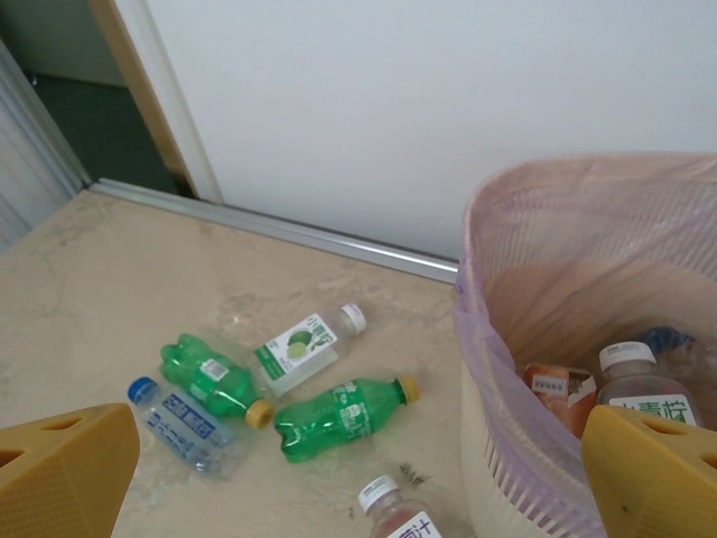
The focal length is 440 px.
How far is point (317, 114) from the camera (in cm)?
65.3
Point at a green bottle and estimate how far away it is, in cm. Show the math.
Pixel: (342, 417)
Edge pixels: (337, 387), (357, 438)
Span in pixels = √((357 − 337)² + (438 − 387)²) = 55 px
Actual span ≈ 5.6 cm
Depth = focal length × actual span ÷ span in pixels = 440 × 5.6 ÷ 55 = 44.8 cm
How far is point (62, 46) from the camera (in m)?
3.05
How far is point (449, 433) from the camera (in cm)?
49.4
